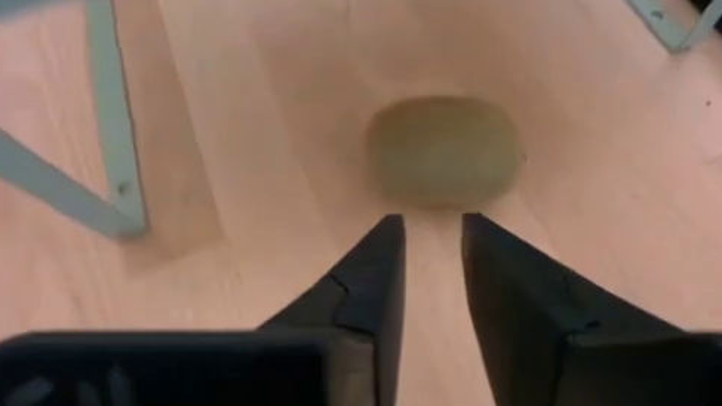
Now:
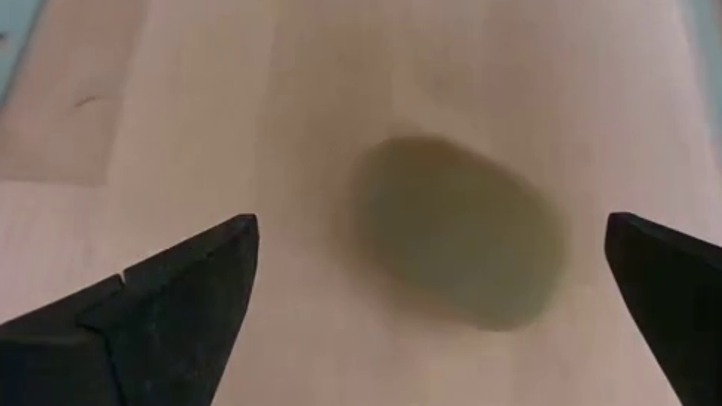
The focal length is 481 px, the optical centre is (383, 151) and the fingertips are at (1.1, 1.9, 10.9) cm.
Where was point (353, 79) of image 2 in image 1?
[336, 93]
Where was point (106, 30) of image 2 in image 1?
[177, 149]
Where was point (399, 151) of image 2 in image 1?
[386, 120]
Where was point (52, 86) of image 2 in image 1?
[167, 197]
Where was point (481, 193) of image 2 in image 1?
[451, 118]
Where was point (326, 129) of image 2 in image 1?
[335, 132]
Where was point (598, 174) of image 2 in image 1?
[530, 66]
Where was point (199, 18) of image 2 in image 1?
[225, 110]
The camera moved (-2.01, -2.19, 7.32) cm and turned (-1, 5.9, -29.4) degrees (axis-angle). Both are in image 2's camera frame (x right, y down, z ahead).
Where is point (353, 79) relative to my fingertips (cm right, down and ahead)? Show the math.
Same point in image 1: (336, 93)
Lens distortion: small
Without the rotation = (336, 93) rotated by (1, -5.9, 29.4) degrees = (325, 56)
Disparity in x = 325 - 353 = -28 px
Pixels from centre = 325 - 383 = -58 px
Depth = (focal length * move right - pixels from centre * move ahead) / disparity = (481 * (-2.01) - (-58) * 7.32) / (-28) = (-966.81 - (-424.56)) / (-28) = -542.25 / (-28) = 19.4 cm
Right of the camera = (x - centre x) * depth / focal length = (353 - 383) * 19.4 / 481 = -1.2 cm
Down from the camera = (y - centre y) * depth / focal length = (79 - 151) * 19.4 / 481 = -2.9 cm
From the fingertips = (right, down, depth) - fingertips = (-1.2, -2.9, 19.4) - (1.1, 1.9, 10.9) = (-2.3, -4.8, 8.5) cm
Between the fingers? no
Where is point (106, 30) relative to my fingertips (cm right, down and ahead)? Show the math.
Same point in image 1: (177, 149)
Lens distortion: small
Without the rotation = (177, 149) rotated by (1, -5.9, 29.4) degrees = (149, 22)
Disparity in x = 149 - 106 = 43 px
Pixels from centre = 149 - 383 = -234 px
Depth = (focal length * move right - pixels from centre * move ahead) / disparity = (481 * (-2.01) - (-234) * 7.32) / 43 = (-966.81 - (-1712.88)) / 43 = 746.07 / 43 = 17.4 cm
Right of the camera = (x - centre x) * depth / focal length = (106 - 383) * 17.4 / 481 = -10.0 cm
Down from the camera = (y - centre y) * depth / focal length = (30 - 151) * 17.4 / 481 = -4.4 cm
From the fingertips = (right, down, depth) - fingertips = (-10.0, -4.4, 17.4) - (1.1, 1.9, 10.9) = (-11.1, -6.3, 6.5) cm
Between the fingers? no
